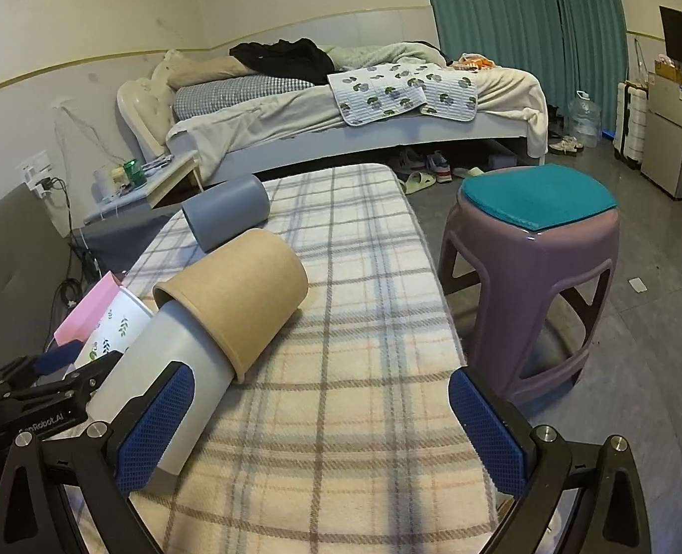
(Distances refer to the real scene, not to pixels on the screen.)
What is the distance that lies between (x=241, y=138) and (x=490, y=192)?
1.230 m

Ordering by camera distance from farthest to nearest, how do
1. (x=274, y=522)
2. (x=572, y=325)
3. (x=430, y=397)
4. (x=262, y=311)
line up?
(x=572, y=325)
(x=262, y=311)
(x=430, y=397)
(x=274, y=522)

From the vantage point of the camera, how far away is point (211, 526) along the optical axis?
12.1cm

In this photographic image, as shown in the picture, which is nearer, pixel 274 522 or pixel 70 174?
pixel 274 522

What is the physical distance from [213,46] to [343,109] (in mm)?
1992

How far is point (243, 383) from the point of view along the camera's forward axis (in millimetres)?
204

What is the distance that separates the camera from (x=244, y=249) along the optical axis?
0.204m

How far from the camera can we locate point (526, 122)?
1.178 meters

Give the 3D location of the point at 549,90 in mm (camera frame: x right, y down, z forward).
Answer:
(2245, -1949, 2235)

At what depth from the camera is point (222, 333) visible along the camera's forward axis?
16.6 centimetres

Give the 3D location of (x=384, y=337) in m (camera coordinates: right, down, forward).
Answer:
(0.031, 0.043, 0.215)

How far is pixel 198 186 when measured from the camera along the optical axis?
52.33 inches

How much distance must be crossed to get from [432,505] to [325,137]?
1374 millimetres

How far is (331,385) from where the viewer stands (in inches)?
7.57

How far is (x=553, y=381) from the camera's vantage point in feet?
1.620

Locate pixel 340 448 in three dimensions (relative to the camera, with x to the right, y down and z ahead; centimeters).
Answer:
(0.1, 9.8, 15.7)

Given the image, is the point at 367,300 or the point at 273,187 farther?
the point at 273,187

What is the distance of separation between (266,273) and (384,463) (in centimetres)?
14.0

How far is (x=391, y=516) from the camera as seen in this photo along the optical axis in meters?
0.120

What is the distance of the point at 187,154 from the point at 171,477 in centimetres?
139.4

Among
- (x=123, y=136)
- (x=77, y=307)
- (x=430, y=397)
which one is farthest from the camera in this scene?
(x=123, y=136)

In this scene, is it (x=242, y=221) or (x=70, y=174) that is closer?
(x=242, y=221)

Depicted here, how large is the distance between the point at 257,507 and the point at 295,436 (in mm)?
51
